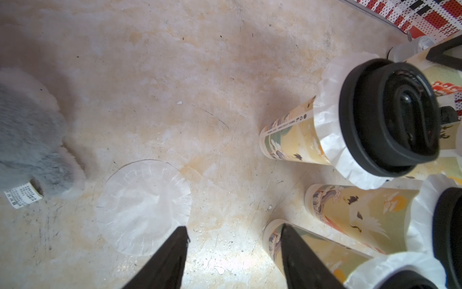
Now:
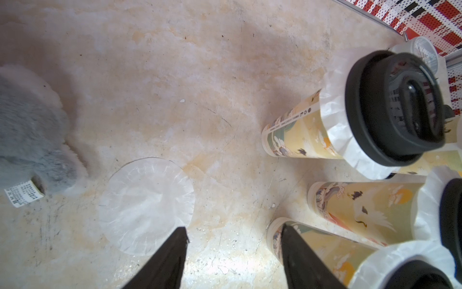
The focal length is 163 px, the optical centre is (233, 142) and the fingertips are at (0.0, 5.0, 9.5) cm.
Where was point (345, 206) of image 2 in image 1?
[341, 210]
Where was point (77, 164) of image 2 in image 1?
[74, 167]
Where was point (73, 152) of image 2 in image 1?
[71, 155]
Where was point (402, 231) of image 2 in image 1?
[395, 238]
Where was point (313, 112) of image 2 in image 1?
[309, 119]
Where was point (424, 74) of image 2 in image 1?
[421, 84]
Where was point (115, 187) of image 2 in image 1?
[113, 189]
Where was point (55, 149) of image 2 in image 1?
[53, 152]
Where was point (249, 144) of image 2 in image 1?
[246, 146]
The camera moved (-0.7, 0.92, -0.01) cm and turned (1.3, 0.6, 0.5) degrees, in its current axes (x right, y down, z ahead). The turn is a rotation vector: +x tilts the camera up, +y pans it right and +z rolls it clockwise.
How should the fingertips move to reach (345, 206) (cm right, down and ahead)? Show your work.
In image 1: (341, 210)
Lens distortion: small
Without the rotation = (341, 210) rotated by (-1.3, -0.6, -0.5) degrees = (340, 213)
Parallax in y = 213 - 206 = 7 px, too small to triangulate
Estimated depth ≈ 22.5 cm
Right of the camera ≈ 15.6 cm
Down from the camera ≈ 8.2 cm
From the fingertips = (right, down, depth) - fingertips = (15.6, 8.2, 22.5) - (0.0, 5.0, 9.5) = (15.6, 3.2, 13.0) cm
Between the fingers? no
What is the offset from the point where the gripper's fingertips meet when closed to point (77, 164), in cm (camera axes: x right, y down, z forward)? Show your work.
In image 1: (74, 167)
Lens distortion: small
Without the rotation = (74, 167) rotated by (-1.3, -0.6, -0.5) degrees = (70, 172)
Parallax in y = 172 - 164 = 8 px, too small to triangulate
Estimated depth ≈ 18.7 cm
Right of the camera ≈ -18.0 cm
Down from the camera ≈ 2.4 cm
From the fingertips = (right, down, depth) - fingertips = (-18.0, 2.4, 18.7) - (0.0, 5.0, 9.5) = (-18.0, -2.6, 9.2) cm
Between the fingers? no
